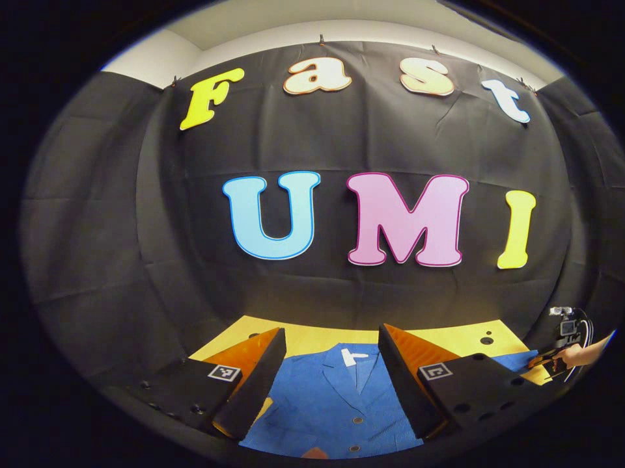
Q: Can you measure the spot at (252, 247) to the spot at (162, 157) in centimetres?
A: 61.7
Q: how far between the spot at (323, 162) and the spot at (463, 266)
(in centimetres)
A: 55.9
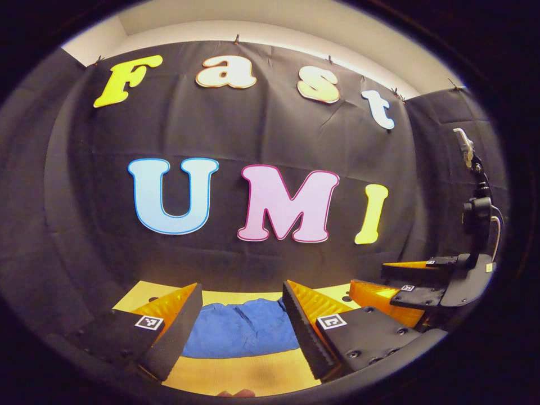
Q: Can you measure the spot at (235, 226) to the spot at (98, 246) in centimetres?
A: 63.5
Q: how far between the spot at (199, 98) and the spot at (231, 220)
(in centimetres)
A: 52.4
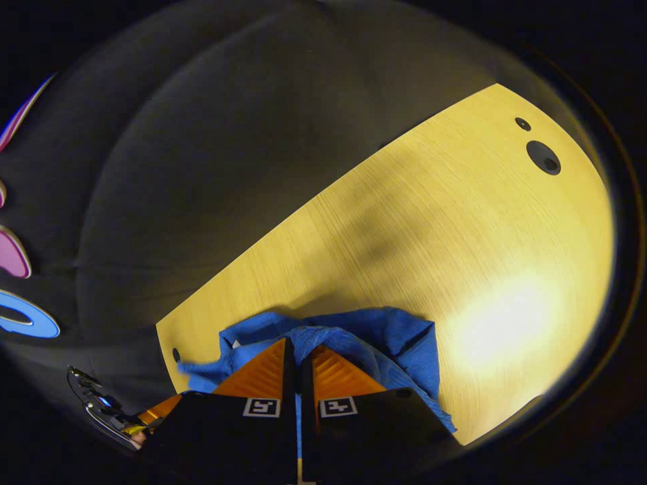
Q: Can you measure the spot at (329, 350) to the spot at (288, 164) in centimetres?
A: 17.9
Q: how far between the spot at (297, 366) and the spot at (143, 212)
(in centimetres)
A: 18.5
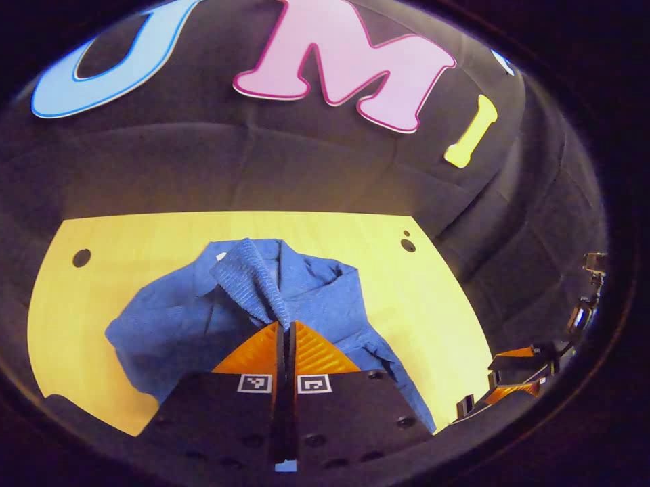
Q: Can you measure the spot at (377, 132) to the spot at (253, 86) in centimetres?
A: 22.7
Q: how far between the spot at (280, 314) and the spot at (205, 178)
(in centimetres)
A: 33.6
